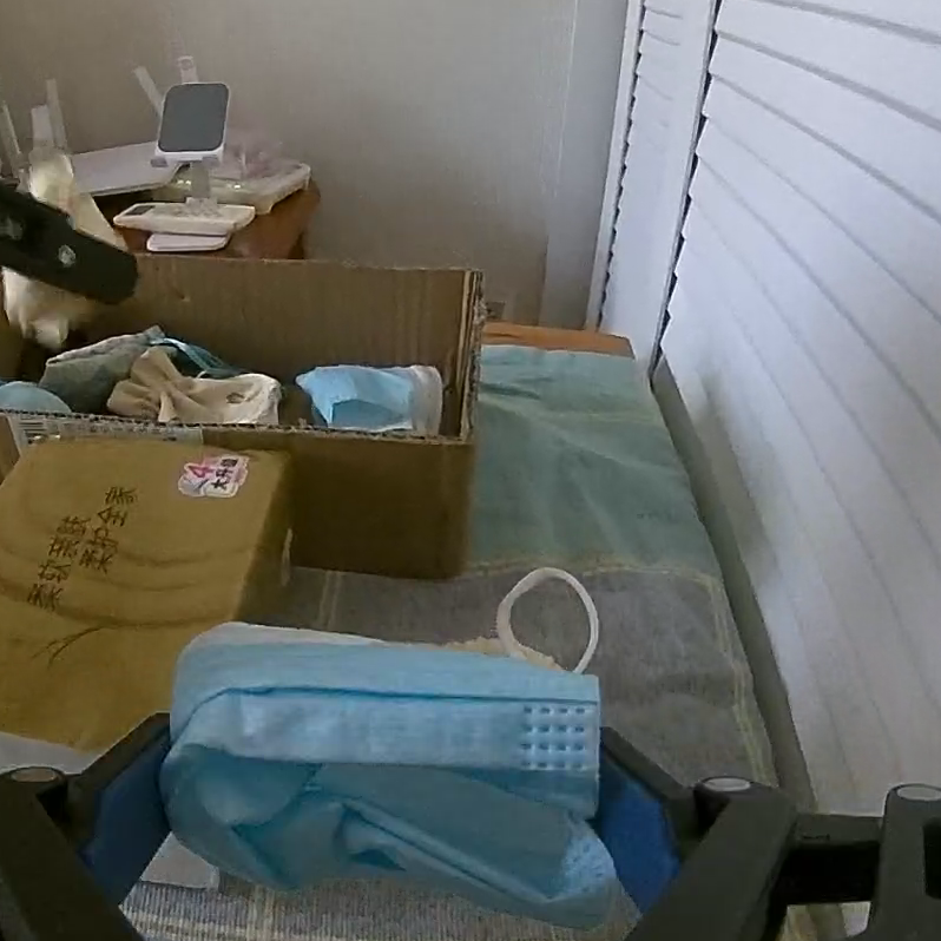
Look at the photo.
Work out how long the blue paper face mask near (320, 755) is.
2.2 inches.
